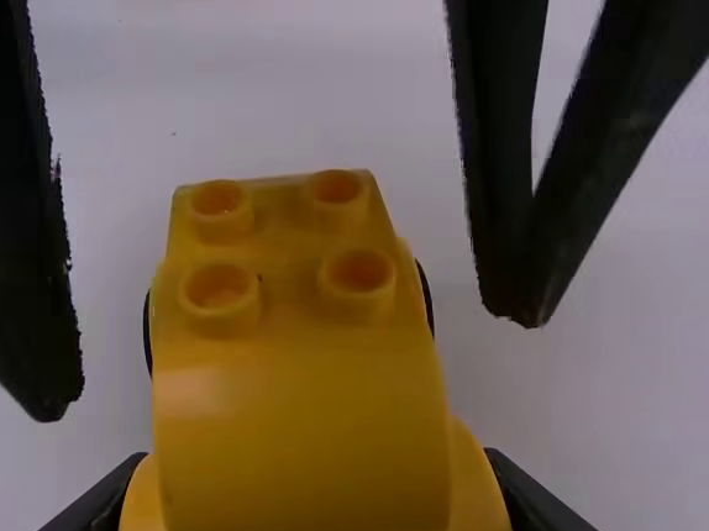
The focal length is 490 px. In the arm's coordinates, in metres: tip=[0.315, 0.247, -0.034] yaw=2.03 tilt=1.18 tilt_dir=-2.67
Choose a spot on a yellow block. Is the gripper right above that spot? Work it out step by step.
Yellow block: pixel (300, 432)
Where the gripper would land: (318, 479)
Offset right in the image ≈ -0.001 m
Offset up in the image ≈ -0.013 m (measured in the arm's xy plane; from this camera angle, the point appears above the landing spot)
Image right, in the arm's axes = (cos(yaw), sin(yaw)) = (cos(2.03), sin(2.03)) = (-0.443, 0.896)
Image up, in the arm's axes = (-sin(yaw), cos(yaw)) = (-0.896, -0.443)
Move = offset right × image right + offset up × image up = -0.001 × (-0.443, 0.896) + (-0.013) × (-0.896, -0.443) = (0.012, 0.005) m
Target = tip + move = (0.315, 0.247) + (0.012, 0.005) = (0.327, 0.252) m
Length of the move = √(0.012² + 0.005²) = 0.013 m
Lined up (within 0.02 m)? 0.013 < 0.02, so yes
